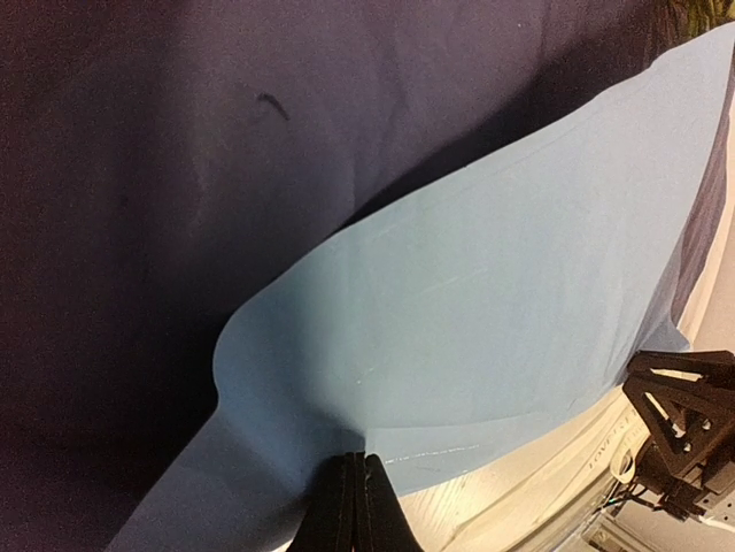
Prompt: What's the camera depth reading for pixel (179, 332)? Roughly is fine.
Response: 6 cm

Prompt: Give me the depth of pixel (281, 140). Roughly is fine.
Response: 6 cm

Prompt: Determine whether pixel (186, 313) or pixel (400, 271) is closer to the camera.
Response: Pixel (186, 313)

